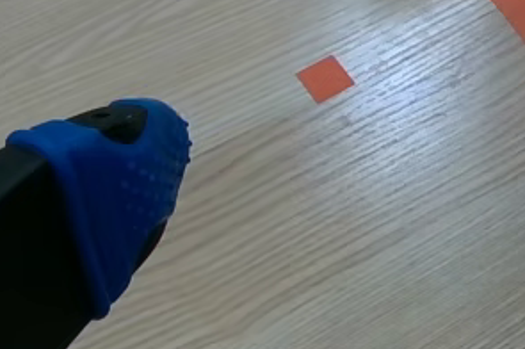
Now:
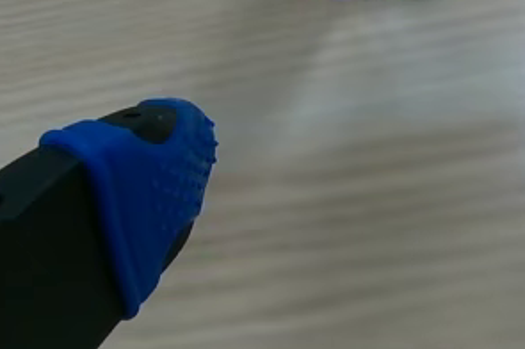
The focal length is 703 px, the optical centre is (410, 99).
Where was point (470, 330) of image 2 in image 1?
[92, 343]
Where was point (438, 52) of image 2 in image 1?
hidden
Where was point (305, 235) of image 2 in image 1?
out of view
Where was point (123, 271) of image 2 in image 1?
on the gripper
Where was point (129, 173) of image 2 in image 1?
on the gripper
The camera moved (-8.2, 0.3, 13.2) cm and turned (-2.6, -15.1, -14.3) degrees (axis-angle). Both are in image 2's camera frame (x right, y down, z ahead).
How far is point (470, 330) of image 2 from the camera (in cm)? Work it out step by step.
Match in image 1: (92, 343)
Lens distortion: small
With the camera's turn undone = (92, 343) rotated by (2.6, 15.1, 14.3) degrees = (256, 233)
Disparity in x = 256 − 470 = -214 px
Pixels from centre = 256 − 410 = -154 px
Depth = (focal length × move right − pixels from centre × move ahead) ÷ disparity = (703 × (-8.2) − (-154) × 13.2) ÷ (-214) = (-5764.6 − (-2032.8)) ÷ (-214) = -3731.8 ÷ (-214) = 17.4 cm
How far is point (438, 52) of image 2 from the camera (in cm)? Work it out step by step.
Match in image 1: hidden, so can't triangulate
Depth ≈ 19.9 cm
